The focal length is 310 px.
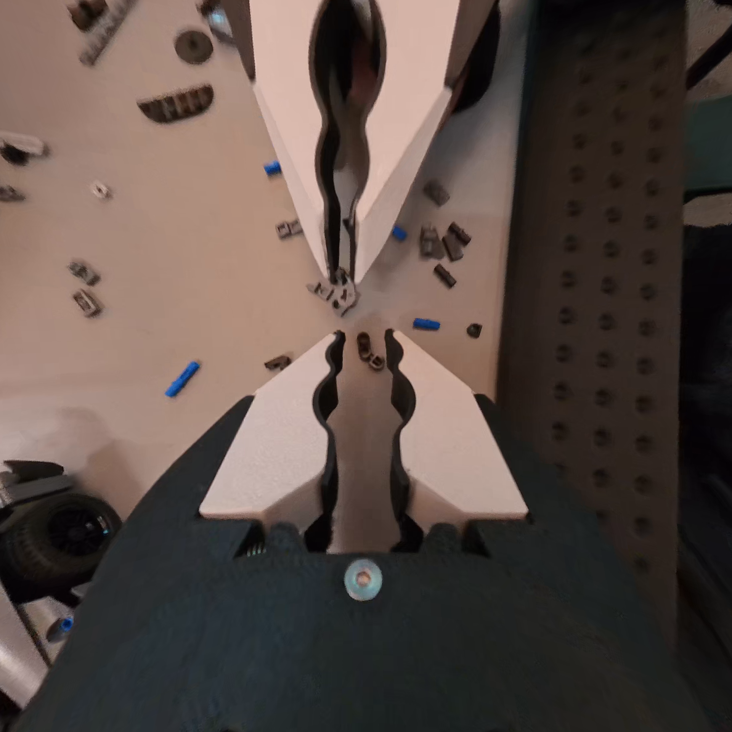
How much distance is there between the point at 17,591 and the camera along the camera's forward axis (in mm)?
130

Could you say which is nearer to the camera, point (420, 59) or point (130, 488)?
point (420, 59)

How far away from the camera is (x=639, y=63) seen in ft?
0.625

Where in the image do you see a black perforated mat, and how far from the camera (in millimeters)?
(594, 317), 174 millimeters

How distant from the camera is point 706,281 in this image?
0.822ft

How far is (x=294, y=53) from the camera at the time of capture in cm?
9.3

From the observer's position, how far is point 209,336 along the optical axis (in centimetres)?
18.7

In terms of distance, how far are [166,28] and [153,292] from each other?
0.182m

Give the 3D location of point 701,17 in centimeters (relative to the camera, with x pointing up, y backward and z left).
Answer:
(114.7, -101.0, -110.3)

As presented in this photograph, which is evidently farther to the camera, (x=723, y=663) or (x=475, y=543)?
(x=723, y=663)

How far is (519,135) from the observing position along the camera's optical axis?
0.673 feet

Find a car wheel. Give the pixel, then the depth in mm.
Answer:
(67, 530), 150 mm

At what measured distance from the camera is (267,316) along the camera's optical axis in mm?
189

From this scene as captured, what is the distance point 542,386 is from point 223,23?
30.4 centimetres

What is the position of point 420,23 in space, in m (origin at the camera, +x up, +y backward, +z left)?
(0.096, -0.086, -0.015)

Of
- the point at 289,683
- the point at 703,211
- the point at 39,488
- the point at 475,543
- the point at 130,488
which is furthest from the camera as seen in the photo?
the point at 703,211

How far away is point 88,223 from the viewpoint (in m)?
0.191

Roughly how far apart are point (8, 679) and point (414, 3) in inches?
10.31

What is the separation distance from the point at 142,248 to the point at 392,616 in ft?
0.758
